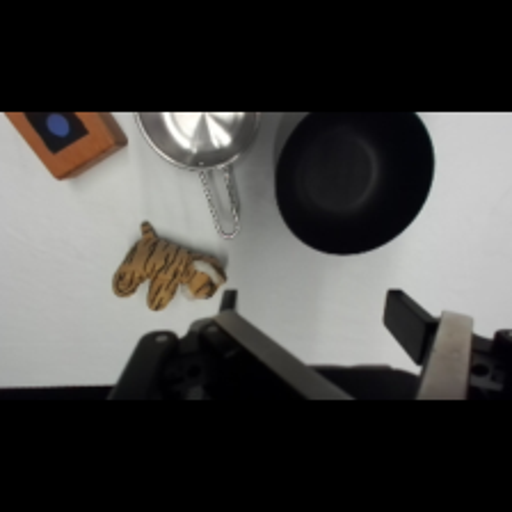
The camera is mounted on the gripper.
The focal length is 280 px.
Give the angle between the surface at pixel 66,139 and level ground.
1°

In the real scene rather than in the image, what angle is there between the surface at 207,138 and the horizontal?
2°

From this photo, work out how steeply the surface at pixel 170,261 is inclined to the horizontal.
36°

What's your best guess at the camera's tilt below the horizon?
70°

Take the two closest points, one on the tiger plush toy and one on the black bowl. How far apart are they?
0.103m

